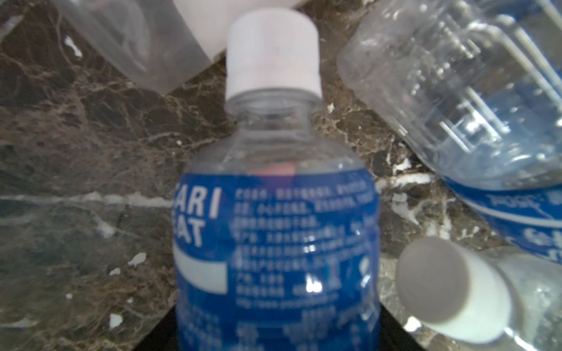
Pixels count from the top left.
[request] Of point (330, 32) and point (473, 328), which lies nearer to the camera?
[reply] point (473, 328)
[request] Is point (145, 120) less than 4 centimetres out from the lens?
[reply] no
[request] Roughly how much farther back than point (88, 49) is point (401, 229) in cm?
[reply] roughly 2.0 centimetres
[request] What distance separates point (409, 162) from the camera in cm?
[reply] roughly 10.8 centimetres
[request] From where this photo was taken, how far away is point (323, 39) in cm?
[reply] roughly 10.0 centimetres
